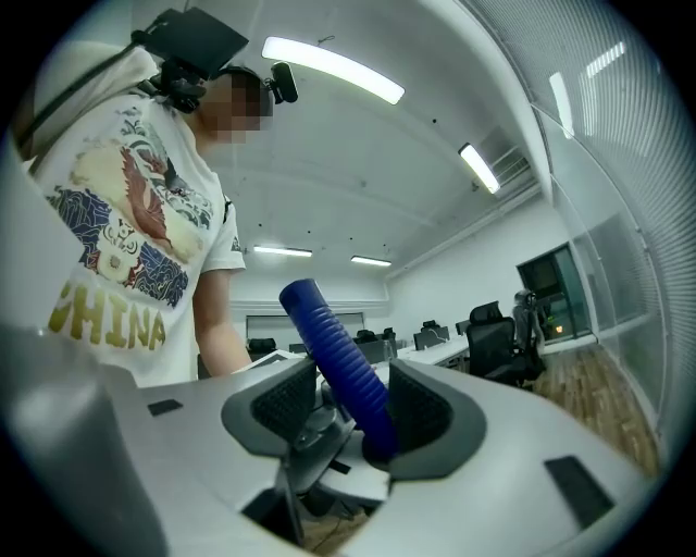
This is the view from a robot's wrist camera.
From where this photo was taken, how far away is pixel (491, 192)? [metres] 2.02 m from the camera.
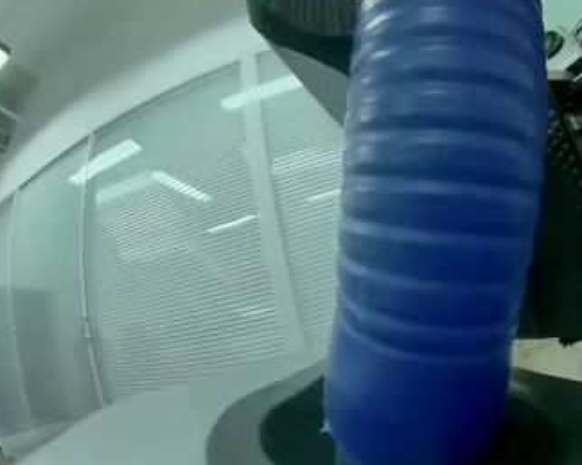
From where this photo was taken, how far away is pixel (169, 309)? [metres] 1.30 m from the camera.
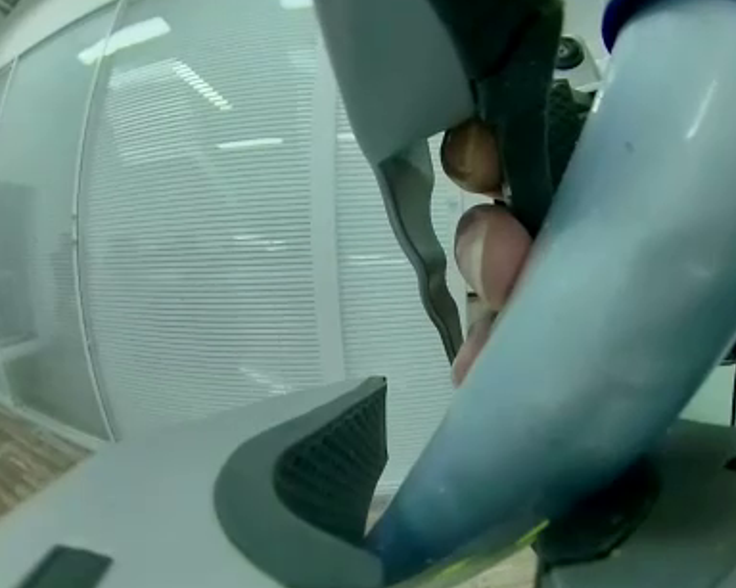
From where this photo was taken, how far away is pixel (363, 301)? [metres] 1.04 m from the camera.
